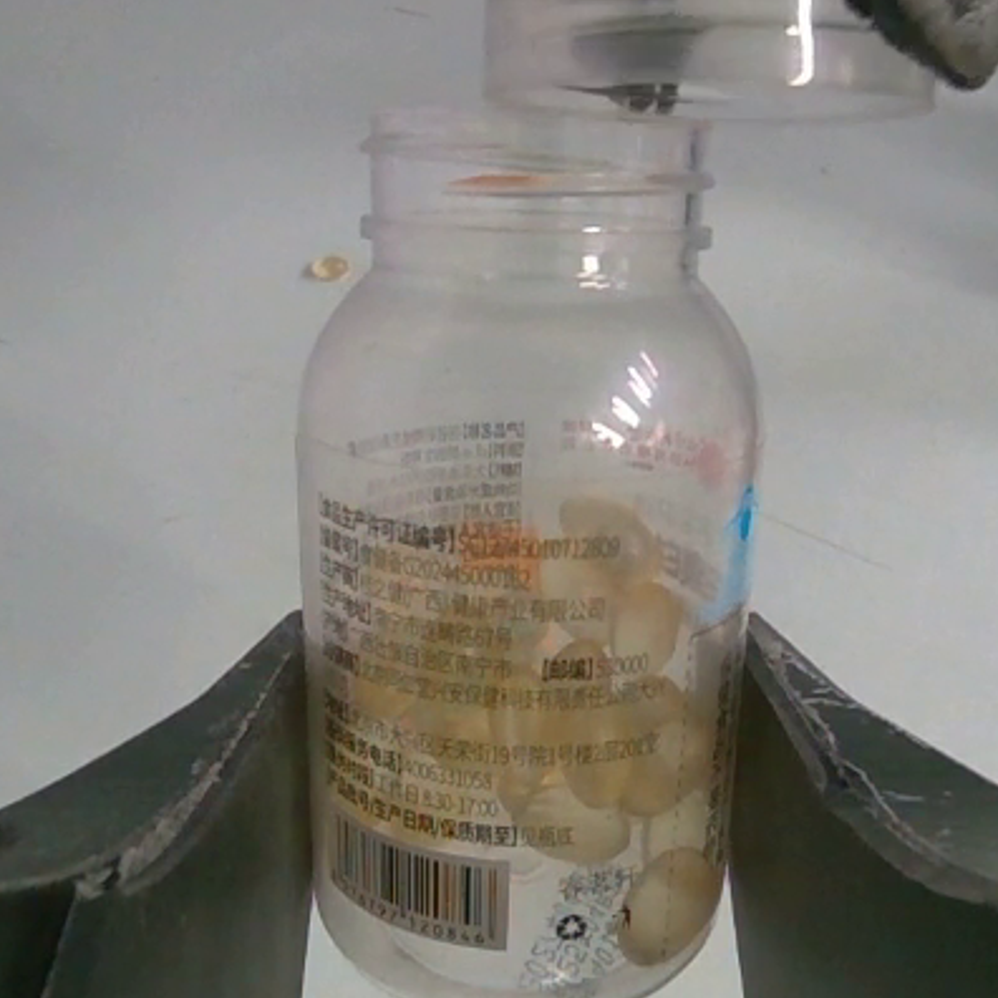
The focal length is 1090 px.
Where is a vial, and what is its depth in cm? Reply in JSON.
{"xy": [530, 391], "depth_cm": 9.9}
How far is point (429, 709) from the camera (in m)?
0.105
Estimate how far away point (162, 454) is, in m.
0.421
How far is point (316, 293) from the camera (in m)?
0.446
